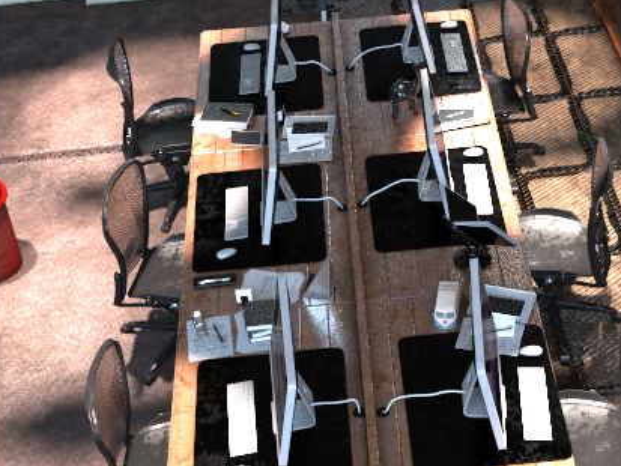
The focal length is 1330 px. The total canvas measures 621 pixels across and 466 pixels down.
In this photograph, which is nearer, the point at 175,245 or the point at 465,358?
the point at 465,358

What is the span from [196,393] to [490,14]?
4915 millimetres

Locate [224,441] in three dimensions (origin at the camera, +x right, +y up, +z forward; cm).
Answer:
(-37, -92, 587)

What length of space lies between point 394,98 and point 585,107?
74.5 inches

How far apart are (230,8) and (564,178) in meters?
3.31

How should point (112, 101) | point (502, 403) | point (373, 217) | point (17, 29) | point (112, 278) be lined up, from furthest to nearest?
point (17, 29) > point (112, 101) > point (112, 278) > point (373, 217) > point (502, 403)

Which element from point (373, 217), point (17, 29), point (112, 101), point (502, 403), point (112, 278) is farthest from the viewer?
point (17, 29)

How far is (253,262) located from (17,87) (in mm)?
3640

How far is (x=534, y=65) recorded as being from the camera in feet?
30.8

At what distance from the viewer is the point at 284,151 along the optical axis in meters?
7.55

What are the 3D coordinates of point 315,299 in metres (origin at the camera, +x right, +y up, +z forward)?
(0.02, -0.33, 6.55)

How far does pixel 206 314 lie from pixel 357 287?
0.75 meters

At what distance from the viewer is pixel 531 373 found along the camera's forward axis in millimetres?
5988

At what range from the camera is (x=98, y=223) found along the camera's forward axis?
27.6ft

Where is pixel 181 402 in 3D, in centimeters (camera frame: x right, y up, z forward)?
(-59, -77, 610)

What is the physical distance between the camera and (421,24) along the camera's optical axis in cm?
768

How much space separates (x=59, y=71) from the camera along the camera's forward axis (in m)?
9.87

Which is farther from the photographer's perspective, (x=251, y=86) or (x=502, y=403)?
(x=251, y=86)

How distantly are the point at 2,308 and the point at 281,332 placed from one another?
280 centimetres

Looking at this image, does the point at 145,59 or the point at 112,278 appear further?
the point at 145,59

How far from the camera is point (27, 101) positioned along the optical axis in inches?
377

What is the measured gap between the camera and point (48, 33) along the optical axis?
10320 millimetres

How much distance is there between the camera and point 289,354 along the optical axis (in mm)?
5465
